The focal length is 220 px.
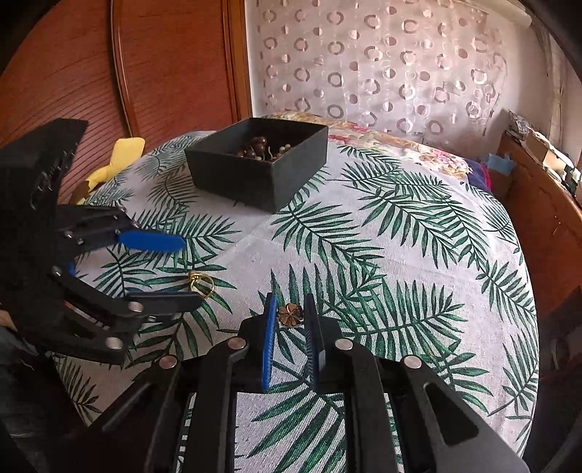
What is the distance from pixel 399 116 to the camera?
1.564 metres

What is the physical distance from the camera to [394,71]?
4.230 ft

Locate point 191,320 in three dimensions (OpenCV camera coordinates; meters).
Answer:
(-0.071, 0.054, 0.145)

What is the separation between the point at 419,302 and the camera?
0.146 meters

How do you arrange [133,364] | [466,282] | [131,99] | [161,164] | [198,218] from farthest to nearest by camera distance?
[131,99]
[161,164]
[198,218]
[466,282]
[133,364]

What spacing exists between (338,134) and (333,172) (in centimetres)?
105.1

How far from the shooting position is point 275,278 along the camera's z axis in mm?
169

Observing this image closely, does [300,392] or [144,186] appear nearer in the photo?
[300,392]

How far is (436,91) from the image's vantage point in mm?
1220

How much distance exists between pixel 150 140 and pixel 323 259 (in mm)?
1022

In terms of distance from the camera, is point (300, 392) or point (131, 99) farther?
point (131, 99)

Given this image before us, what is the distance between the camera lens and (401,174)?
0.276m

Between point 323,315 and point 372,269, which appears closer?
point 323,315

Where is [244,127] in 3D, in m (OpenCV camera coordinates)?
(-0.067, -0.173, 0.293)

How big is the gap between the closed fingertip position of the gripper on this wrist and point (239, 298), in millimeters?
48

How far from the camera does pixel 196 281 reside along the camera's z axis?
0.168 m

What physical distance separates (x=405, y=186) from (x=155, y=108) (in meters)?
1.050

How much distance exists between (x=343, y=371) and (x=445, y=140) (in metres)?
2.188

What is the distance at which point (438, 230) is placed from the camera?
0.646ft

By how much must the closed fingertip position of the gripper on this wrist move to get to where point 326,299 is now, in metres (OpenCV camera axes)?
(0.025, 0.002, 0.025)

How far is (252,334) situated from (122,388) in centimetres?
12.4

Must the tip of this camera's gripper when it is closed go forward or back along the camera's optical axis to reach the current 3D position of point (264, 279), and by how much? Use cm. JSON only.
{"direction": "forward", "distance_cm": 3.9}

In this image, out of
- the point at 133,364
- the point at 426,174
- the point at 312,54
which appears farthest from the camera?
the point at 312,54

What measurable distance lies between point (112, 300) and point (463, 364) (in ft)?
0.759

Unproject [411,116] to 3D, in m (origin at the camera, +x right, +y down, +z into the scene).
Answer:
(1.059, -1.123, 1.510)

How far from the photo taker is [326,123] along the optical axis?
1.268 m

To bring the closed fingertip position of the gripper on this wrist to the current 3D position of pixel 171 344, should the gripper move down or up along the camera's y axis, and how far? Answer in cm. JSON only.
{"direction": "down", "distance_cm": 3.3}
